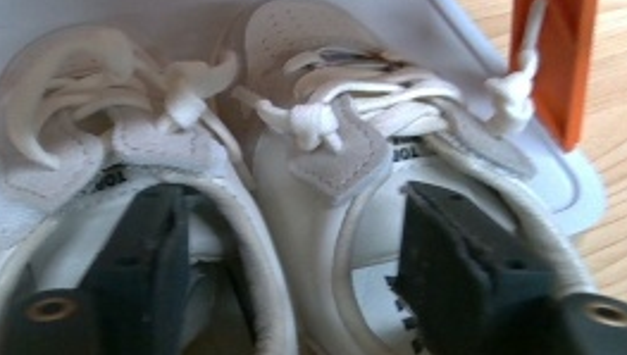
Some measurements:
(1) From where this photo was taken, how far away is the spot at pixel column 594, row 213? Answer in centimetres. Tell me briefly.
Solution: About 19.6 cm from the camera.
(2) From where this photo was taken, how far away is the spot at pixel column 318, row 113? Answer in centimetres. Tell me briefly.
Solution: About 9.1 cm from the camera.
(3) From where this photo was taken, how far away is the spot at pixel column 146, row 165? Answer in centimetres. Tell me briefly.
Solution: About 8.0 cm from the camera.
(4) From where this photo was taken, how far away is the spot at pixel column 91, row 222? Answer in centimetres. Tell me briefly.
Solution: About 7.7 cm from the camera.
(5) From where this photo was taken, how far away is the spot at pixel column 590, row 115? Answer in centimetres. Tell me briefly.
Solution: About 24.1 cm from the camera.
(6) From where this photo was taken, how far away is the spot at pixel column 601, row 279? Answer in centimetres. Tell me briefly.
Solution: About 19.6 cm from the camera.
(7) Is the camera more than 4 cm away from the spot at pixel column 487, row 313?
Solution: yes
